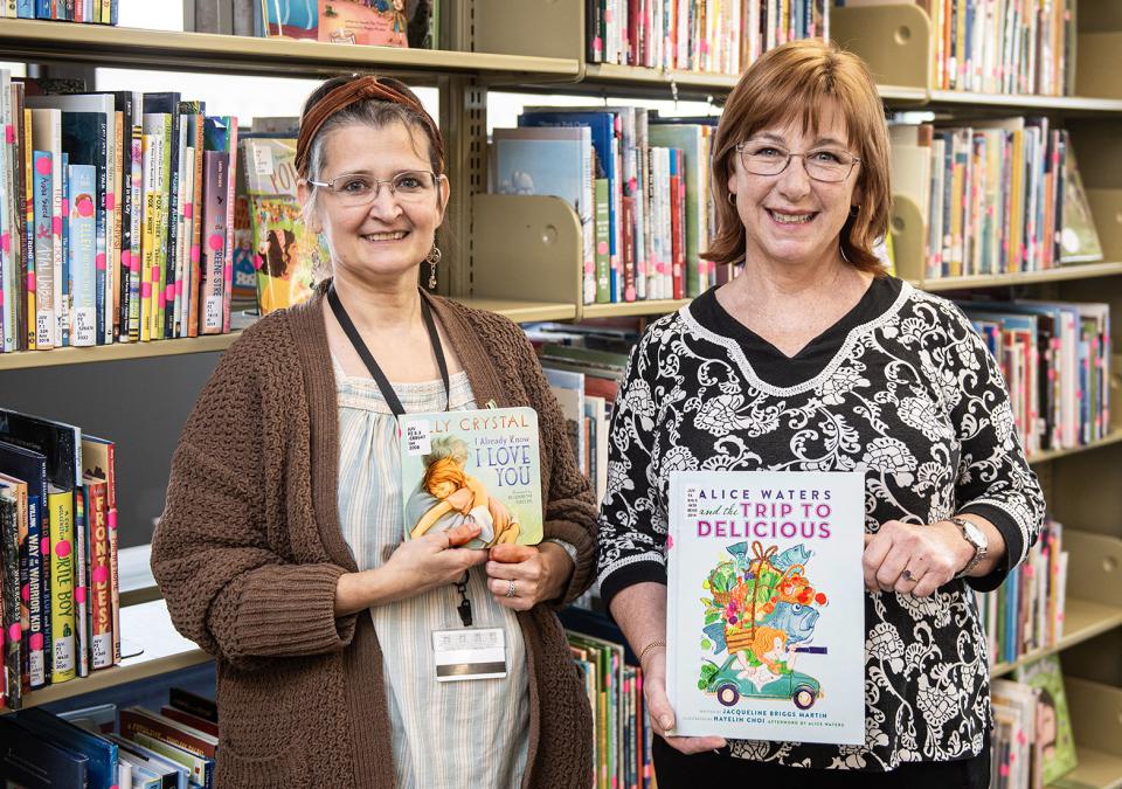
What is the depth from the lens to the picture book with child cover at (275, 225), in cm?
200.6
